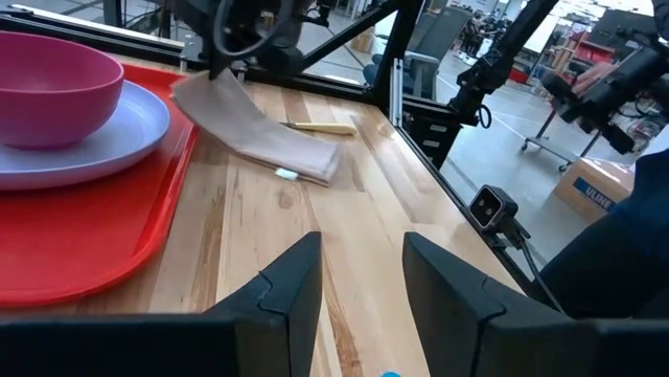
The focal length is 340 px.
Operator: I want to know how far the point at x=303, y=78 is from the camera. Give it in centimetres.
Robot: 73.7 cm.
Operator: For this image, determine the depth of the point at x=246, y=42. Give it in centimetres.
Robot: 39.7 cm.
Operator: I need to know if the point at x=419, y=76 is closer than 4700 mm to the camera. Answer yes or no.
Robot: Yes.
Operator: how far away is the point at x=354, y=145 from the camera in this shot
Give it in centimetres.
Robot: 57.2 cm.
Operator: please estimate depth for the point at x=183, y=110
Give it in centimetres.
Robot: 41.6 cm.
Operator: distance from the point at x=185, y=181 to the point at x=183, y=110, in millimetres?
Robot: 106 mm.
